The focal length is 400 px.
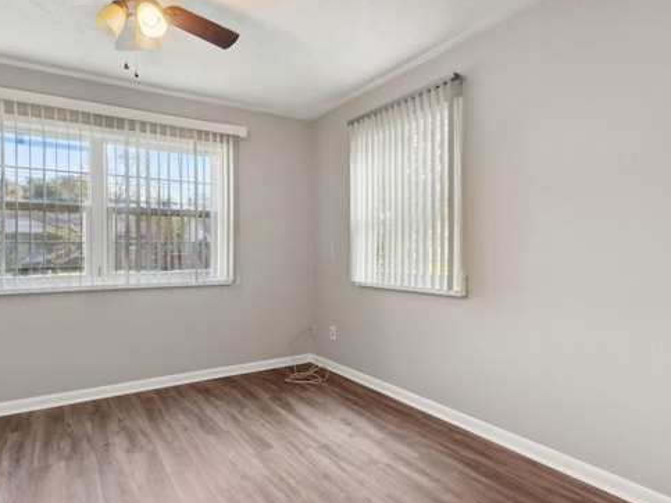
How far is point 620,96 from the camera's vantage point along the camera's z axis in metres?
1.96

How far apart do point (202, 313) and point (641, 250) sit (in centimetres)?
315

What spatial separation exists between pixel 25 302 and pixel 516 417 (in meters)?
3.40

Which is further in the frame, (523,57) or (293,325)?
(293,325)

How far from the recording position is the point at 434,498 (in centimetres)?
193

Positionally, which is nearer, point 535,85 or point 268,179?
point 535,85

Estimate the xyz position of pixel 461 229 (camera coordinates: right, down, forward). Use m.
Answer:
(0.81, -0.14, 2.64)

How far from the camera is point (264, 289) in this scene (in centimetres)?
395

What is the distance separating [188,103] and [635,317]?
11.6ft

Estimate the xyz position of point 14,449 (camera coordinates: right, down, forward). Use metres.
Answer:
(-1.88, 1.16, 2.28)

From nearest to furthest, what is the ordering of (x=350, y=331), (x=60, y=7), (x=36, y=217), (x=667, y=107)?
(x=667, y=107)
(x=60, y=7)
(x=36, y=217)
(x=350, y=331)

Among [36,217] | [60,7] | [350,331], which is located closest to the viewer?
[60,7]

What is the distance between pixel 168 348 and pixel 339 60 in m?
2.71

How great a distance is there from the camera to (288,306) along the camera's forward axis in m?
4.10

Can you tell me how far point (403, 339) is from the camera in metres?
3.16

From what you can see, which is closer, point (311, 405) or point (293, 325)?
point (311, 405)

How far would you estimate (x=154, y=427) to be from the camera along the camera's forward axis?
8.60ft

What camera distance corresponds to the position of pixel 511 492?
1.98m

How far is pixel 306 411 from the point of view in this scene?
9.62 feet

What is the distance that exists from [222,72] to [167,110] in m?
0.69

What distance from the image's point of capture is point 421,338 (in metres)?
3.01

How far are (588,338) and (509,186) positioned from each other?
917 millimetres

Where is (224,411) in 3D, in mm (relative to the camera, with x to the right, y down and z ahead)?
(-807, 1159, 2883)
